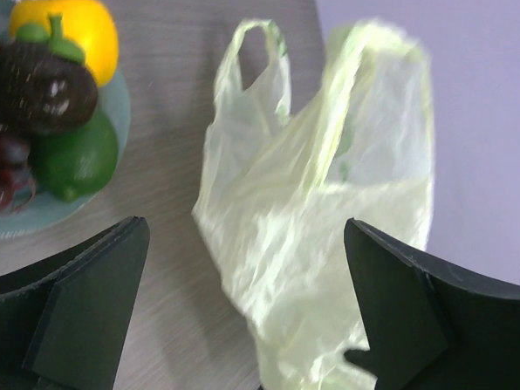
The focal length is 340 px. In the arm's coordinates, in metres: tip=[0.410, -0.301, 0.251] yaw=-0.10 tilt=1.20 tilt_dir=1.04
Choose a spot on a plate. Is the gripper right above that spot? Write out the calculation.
Plate: pixel (121, 111)
Where the gripper would land: (58, 226)
Gap right in the picture ≈ 0.043 m
Gap up in the picture ≈ 0.113 m
Picture right, in the arm's axes = (cos(yaw), sin(yaw)) = (cos(-0.10), sin(-0.10)) = (0.995, -0.100)
Picture up, in the arm's axes = (-sin(yaw), cos(yaw)) = (0.100, 0.995)
Move = gap right × picture right + gap up × picture up = 0.043 × (0.995, -0.100) + 0.113 × (0.100, 0.995) = (0.054, 0.108) m
Goal = tip + move = (0.410, -0.301) + (0.054, 0.108) = (0.464, -0.193) m
Length of the move = √(0.054² + 0.108²) = 0.121 m
Lined up (within 0.02 m)? 0.121 ≥ 0.02, so no
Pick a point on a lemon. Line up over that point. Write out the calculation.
Lemon: pixel (73, 19)
Where the gripper would land: (58, 226)
Gap right in the picture ≈ -0.029 m, after correcting for the viewing angle (in raw pixels, the point is right of the landing spot)
Gap up in the picture ≈ 0.147 m
Picture right, in the arm's axes = (cos(yaw), sin(yaw)) = (cos(-0.10), sin(-0.10)) = (0.995, -0.100)
Picture up, in the arm's axes = (-sin(yaw), cos(yaw)) = (0.100, 0.995)
Move = gap right × picture right + gap up × picture up = -0.029 × (0.995, -0.100) + 0.147 × (0.100, 0.995) = (-0.014, 0.149) m
Goal = tip + move = (0.410, -0.301) + (-0.014, 0.149) = (0.396, -0.152) m
Length of the move = √((-0.014)² + 0.149²) = 0.150 m
Lined up before the move (within 0.02 m)? 0.150 ≥ 0.02, so no
